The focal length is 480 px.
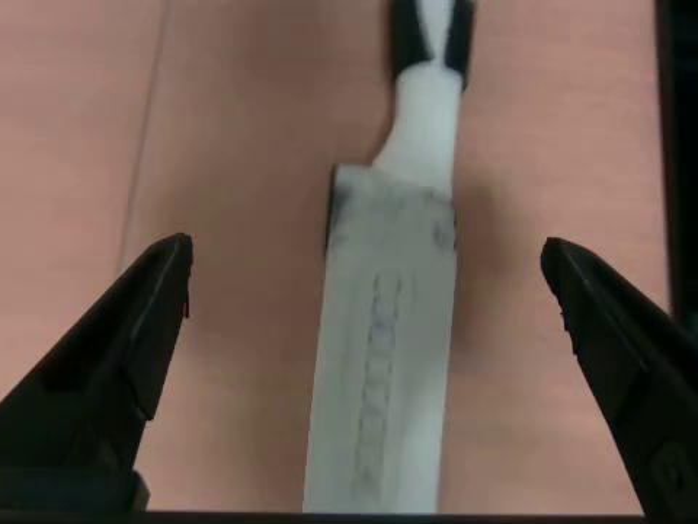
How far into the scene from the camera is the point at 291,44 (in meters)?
0.201

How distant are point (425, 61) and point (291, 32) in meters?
0.063

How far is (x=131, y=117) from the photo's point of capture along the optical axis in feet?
0.619

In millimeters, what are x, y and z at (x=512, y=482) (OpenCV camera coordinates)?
(56, 75, 163)

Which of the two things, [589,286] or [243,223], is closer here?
[589,286]

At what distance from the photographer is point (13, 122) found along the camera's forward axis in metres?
0.185

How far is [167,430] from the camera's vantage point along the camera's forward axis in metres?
0.160

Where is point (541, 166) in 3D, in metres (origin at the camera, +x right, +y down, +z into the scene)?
(0.077, -0.038, 0.192)

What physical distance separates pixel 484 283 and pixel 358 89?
9.4 cm

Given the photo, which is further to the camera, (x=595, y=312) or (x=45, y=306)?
(x=45, y=306)

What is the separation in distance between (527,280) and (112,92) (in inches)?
7.11

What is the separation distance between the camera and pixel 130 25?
19.9cm

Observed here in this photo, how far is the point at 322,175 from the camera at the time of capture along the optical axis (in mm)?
186

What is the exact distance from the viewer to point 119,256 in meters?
0.173

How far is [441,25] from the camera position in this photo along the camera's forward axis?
0.182 meters

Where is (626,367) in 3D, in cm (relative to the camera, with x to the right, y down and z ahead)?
(5.4, 2.1, 9.4)

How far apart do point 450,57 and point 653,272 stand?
0.113 metres

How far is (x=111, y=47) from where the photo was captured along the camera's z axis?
19.6 cm

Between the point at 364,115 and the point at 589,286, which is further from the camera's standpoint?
the point at 364,115

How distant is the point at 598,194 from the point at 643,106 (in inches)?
1.81

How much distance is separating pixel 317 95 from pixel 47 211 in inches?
4.52
